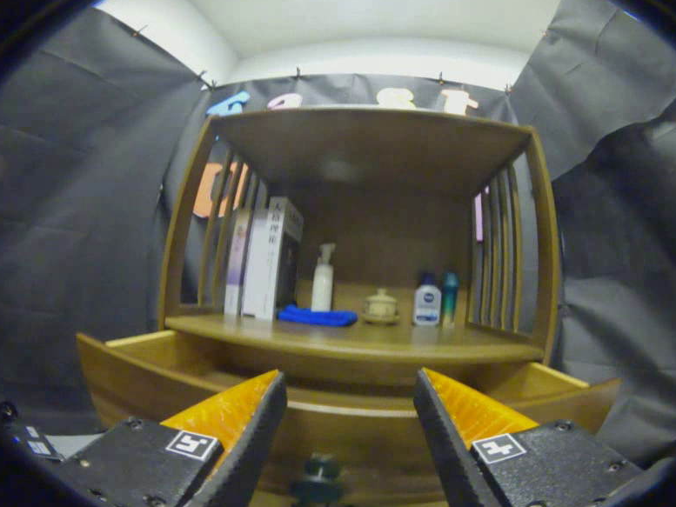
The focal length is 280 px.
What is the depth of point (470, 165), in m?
0.490
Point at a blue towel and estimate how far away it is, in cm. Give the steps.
Location: (330, 318)
Opposite edges: (279, 312), (356, 320)
Size in the image = sqrt((356 - 279)^2 + (320 - 312)^2) = 77 px
Actual size ≈ 14.8 cm
Distance from the camera = focal length * actual size / size in the image = 280 * 14.8 / 77 = 53.8 cm
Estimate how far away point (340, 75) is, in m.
1.138
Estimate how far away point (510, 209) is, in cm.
48.0
